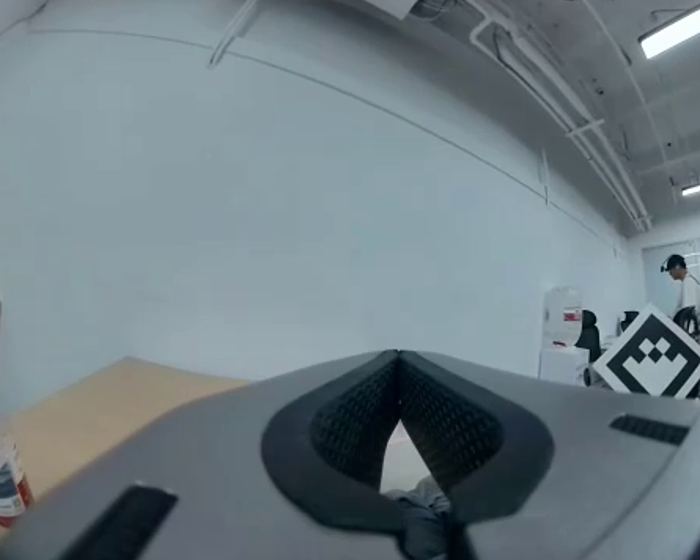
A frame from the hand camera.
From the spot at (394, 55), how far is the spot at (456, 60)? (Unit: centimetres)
roughly 74 centimetres
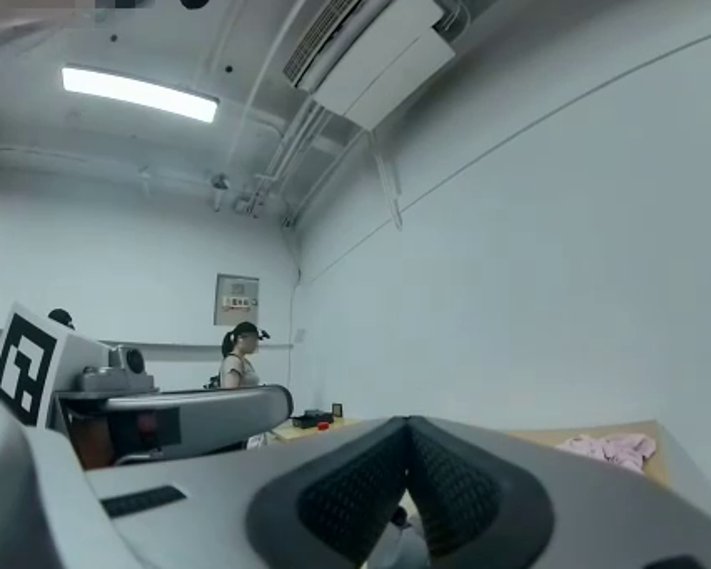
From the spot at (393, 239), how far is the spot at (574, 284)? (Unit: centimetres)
roughly 121 centimetres
